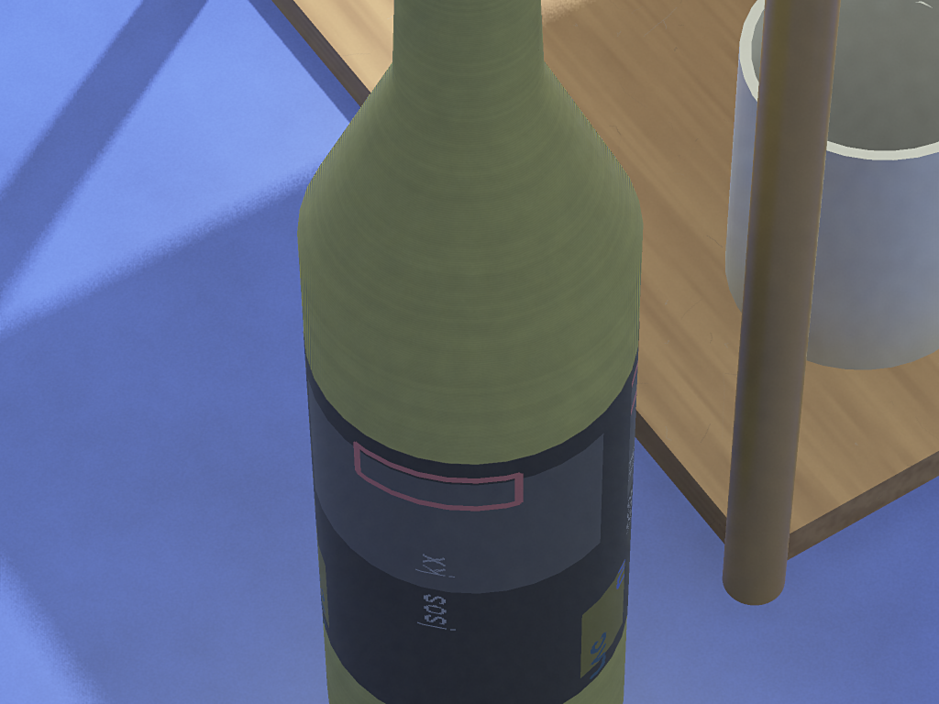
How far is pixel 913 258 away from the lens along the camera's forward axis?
41.69 inches

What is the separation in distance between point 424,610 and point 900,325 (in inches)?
7.36

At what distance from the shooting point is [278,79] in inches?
46.22

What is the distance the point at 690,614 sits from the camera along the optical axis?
1063 mm

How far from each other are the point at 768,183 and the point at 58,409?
10.05 inches

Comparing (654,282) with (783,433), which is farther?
(654,282)

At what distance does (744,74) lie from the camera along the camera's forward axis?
1.042 meters

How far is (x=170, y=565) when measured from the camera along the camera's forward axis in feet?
3.523

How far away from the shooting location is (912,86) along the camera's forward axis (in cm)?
110.0

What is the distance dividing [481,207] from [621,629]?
0.180 meters

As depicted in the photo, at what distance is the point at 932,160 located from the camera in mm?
1028

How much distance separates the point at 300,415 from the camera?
43.41 inches

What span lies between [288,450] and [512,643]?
0.146 meters

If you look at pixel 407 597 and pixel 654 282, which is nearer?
pixel 407 597

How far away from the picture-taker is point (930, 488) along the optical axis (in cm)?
108.7

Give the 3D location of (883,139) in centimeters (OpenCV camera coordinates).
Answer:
(11.3, -5.8, 112.1)

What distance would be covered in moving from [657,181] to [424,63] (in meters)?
0.301

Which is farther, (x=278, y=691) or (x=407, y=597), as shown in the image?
(x=278, y=691)

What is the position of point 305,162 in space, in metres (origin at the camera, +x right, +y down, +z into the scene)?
(-0.046, -0.053, 1.155)

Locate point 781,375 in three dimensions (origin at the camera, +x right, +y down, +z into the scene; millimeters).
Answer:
(75, 6, 985)

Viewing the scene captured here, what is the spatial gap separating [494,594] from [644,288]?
18.2 centimetres
